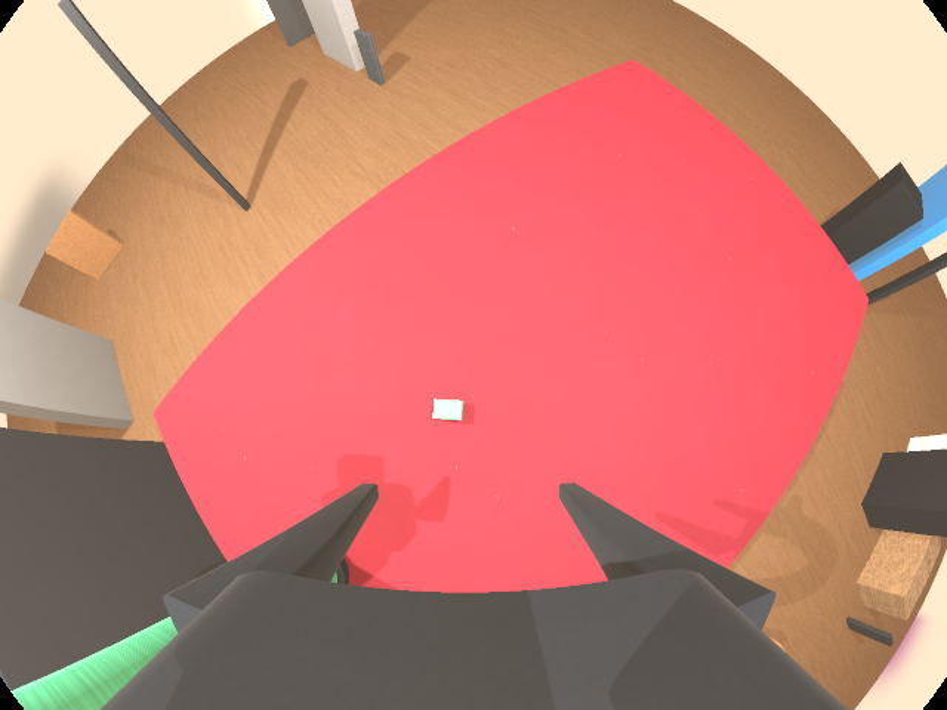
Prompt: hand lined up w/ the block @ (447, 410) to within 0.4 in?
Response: No.

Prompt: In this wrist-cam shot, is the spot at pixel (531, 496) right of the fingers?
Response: Yes.

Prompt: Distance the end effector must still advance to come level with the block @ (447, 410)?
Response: 25.5 cm ahead.

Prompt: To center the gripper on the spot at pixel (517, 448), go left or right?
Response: right

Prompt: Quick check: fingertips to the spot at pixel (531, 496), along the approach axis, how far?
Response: Roughly 24.6 cm ahead of the tips.

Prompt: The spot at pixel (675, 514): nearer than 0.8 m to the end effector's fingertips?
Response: Yes.

